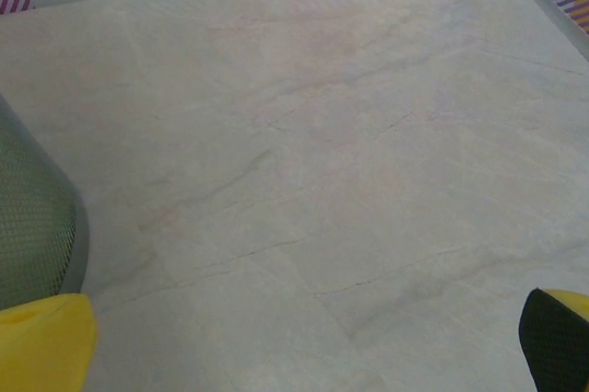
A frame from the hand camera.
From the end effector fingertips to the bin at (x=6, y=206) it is 16.9 centimetres.
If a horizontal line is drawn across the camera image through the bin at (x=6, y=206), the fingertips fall below it.
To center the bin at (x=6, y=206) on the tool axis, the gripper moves 13.6 centimetres to the left and 3.5 centimetres down.
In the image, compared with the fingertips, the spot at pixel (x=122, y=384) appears lower.
